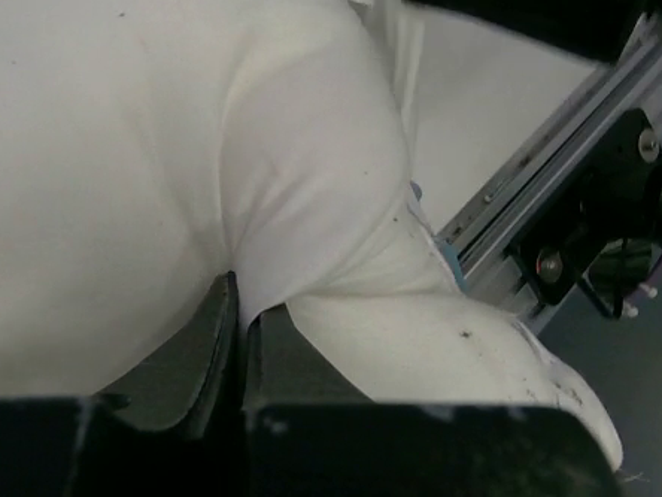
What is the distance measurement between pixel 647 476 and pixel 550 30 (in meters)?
0.501

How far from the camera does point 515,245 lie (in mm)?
481

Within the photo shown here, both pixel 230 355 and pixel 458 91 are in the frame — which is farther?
pixel 458 91

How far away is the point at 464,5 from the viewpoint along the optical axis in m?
0.226

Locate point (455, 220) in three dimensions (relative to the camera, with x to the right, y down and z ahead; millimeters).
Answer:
(94, -22, 459)

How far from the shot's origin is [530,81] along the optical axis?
0.492m

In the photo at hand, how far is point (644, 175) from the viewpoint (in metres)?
0.475

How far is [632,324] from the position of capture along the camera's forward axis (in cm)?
56.4

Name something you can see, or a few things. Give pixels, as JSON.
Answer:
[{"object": "pillow", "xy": [97, 79]}]

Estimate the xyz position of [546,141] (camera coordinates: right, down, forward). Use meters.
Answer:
(0.179, -0.090, 0.504)

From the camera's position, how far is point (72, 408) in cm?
3.3

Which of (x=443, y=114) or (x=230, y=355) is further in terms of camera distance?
(x=443, y=114)

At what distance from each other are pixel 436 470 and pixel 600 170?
0.537 m

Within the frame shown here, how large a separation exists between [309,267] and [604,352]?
1.616 feet

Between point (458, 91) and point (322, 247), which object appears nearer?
point (322, 247)

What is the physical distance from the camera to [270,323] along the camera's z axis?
10.9cm

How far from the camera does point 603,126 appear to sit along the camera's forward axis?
0.534 metres

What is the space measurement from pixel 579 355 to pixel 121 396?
516mm
